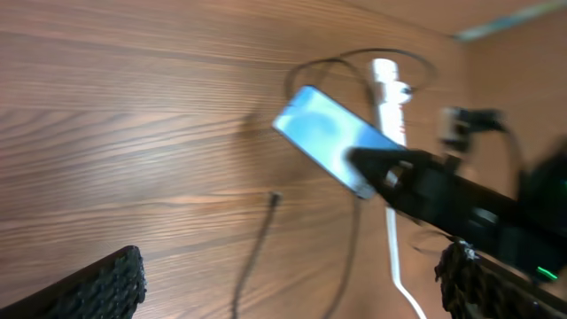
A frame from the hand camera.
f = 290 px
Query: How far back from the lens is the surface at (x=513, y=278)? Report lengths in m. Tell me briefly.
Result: Along the camera's viewing axis, the surface at (x=513, y=278) is 0.074 meters out.
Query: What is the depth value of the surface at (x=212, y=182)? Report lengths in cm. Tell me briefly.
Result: From the viewpoint of this photo, the surface at (x=212, y=182) is 44.2 centimeters away.
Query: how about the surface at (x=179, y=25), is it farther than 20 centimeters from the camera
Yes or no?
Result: Yes
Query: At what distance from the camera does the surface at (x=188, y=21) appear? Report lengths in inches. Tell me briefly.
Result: Measured from the camera, the surface at (x=188, y=21) is 17.2 inches away.
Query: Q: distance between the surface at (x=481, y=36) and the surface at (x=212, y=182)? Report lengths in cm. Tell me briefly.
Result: The distance from the surface at (x=481, y=36) to the surface at (x=212, y=182) is 92.9 centimeters.
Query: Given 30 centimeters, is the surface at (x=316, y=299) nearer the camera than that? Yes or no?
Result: No
